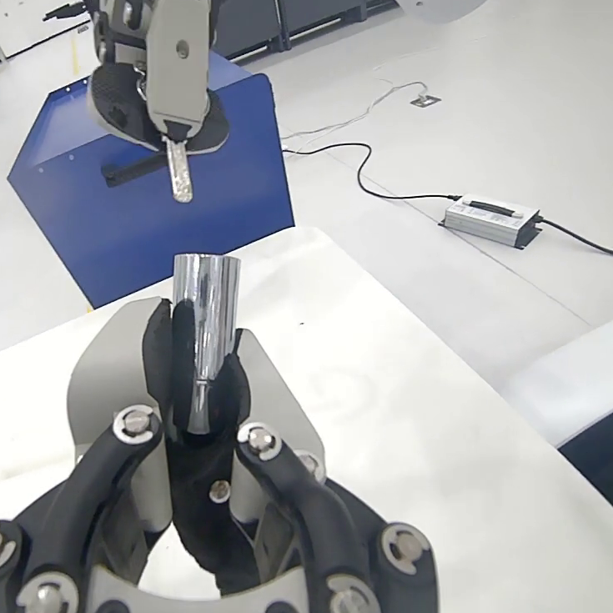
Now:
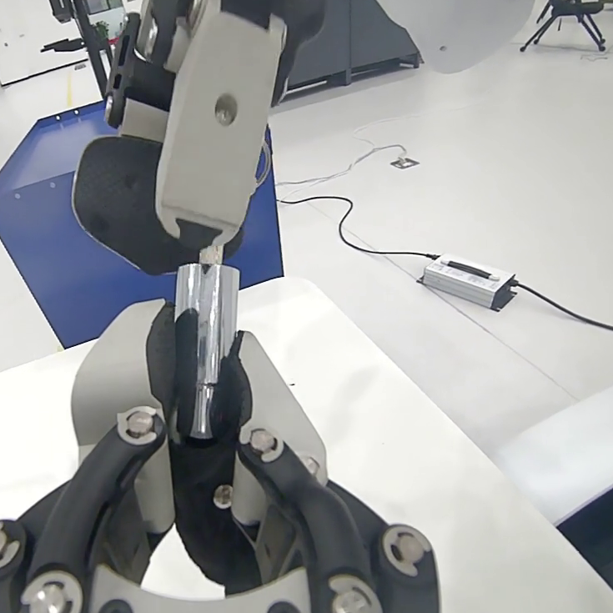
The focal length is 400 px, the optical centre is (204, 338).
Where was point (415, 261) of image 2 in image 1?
[436, 203]
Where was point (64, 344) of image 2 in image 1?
[94, 305]
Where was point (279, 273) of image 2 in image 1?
[290, 223]
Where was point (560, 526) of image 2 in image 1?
[566, 450]
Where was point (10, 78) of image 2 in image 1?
[13, 50]
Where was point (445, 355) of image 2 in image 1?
[467, 297]
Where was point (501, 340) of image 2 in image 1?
[523, 277]
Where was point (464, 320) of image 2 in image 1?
[486, 260]
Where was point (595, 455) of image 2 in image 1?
[603, 379]
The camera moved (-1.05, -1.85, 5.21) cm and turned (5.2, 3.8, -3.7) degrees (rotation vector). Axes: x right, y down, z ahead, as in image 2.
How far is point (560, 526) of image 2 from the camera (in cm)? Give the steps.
Same point in image 1: (566, 450)
Lens distortion: too large to triangulate
Estimated depth ~ 49.9 cm
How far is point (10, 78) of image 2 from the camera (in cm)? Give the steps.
Same point in image 1: (13, 50)
Lens distortion: too large to triangulate
Estimated depth ~ 601.3 cm
